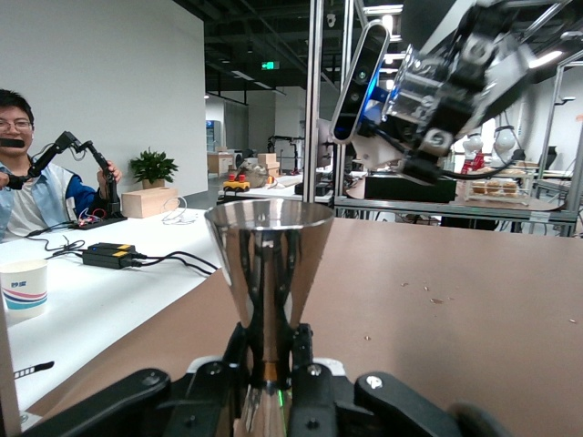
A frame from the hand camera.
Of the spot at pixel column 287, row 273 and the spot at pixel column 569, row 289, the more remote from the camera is the spot at pixel column 569, row 289.
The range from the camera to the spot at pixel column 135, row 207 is 1360 millimetres.
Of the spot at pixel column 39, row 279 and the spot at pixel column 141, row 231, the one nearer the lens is the spot at pixel column 39, row 279.
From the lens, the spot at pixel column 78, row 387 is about 397 millimetres away.
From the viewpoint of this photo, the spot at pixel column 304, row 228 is 113 millimetres away.
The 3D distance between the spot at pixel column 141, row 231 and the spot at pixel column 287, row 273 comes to 1161 millimetres.
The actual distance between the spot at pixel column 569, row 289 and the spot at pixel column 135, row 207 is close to 1363 millimetres.
